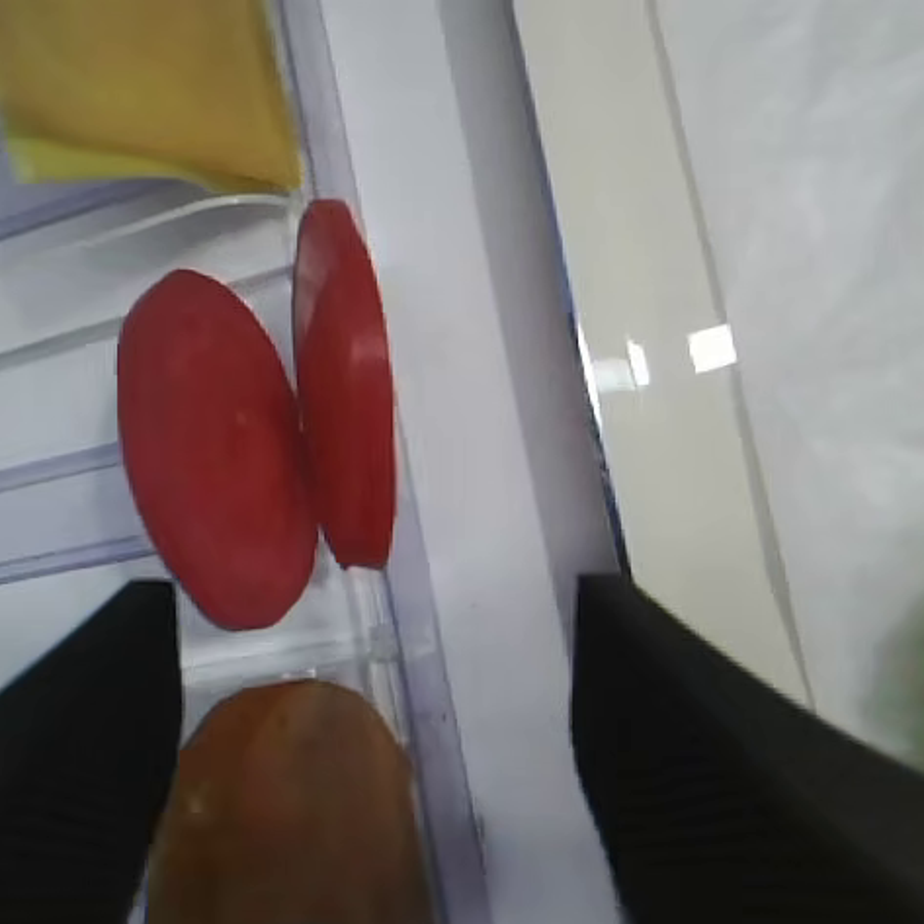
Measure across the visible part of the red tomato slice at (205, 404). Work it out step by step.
Real span ≈ 8.3 cm
Edges: (184, 270), (242, 629)
Span in pixels = √((242 − 184)² + (629 − 270)²) = 364 px
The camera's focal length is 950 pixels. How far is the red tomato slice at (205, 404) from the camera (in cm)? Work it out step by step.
Distance from the camera = focal length × real span ÷ span in pixels = 950 × 8.3 ÷ 364 = 21.7 cm
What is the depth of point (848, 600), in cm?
21.8
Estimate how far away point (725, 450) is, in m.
0.229
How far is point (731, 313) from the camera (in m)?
0.230
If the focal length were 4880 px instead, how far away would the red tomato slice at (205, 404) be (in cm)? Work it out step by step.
Distance from the camera = focal length × real span ÷ span in pixels = 4880 × 8.3 ÷ 364 = 111.3 cm
